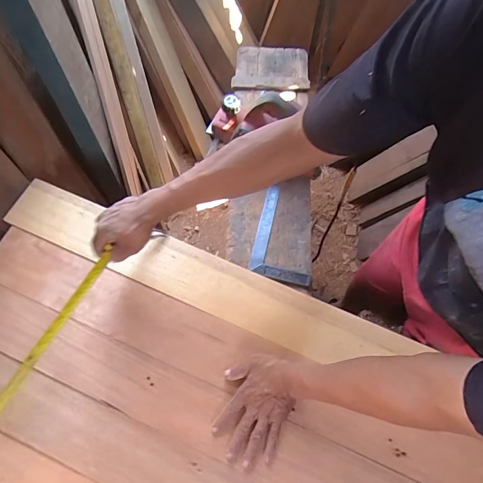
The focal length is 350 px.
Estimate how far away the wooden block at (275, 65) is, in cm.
91.6
